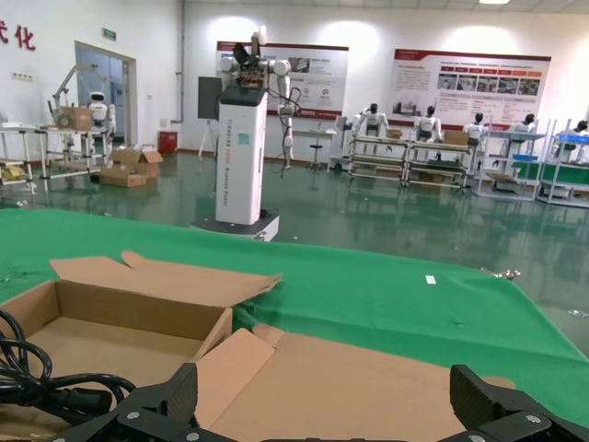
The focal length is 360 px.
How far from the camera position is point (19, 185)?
4.182m

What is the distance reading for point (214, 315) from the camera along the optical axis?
456 millimetres

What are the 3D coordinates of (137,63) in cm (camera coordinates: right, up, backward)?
(-264.2, 266.3, -594.5)

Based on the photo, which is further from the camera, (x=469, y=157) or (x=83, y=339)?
(x=469, y=157)

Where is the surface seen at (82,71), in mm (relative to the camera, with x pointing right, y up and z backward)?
(-3060, 2170, -5097)

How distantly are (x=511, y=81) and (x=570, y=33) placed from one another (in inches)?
39.27

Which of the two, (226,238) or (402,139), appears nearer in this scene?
(226,238)

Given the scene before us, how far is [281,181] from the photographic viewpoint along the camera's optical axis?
534.6 cm

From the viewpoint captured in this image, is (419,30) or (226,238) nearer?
(226,238)

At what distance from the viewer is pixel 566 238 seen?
12.385 feet

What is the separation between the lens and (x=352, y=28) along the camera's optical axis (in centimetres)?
595.5

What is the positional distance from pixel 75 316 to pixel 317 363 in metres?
0.334

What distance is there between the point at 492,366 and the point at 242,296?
1.123 ft

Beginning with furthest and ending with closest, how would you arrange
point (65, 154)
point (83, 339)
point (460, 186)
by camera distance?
point (460, 186), point (65, 154), point (83, 339)

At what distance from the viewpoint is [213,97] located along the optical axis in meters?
6.333

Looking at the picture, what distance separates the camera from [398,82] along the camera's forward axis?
19.789ft

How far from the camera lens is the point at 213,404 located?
32.1 cm

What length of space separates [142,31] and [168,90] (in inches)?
41.24

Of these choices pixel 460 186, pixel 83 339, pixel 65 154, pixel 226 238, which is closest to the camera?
pixel 83 339

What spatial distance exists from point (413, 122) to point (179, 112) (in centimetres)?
432.3

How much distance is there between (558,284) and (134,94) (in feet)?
20.944

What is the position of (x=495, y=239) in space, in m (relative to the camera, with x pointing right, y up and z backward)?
(1.995, -0.167, -3.590)

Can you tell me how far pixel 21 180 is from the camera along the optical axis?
13.285 ft
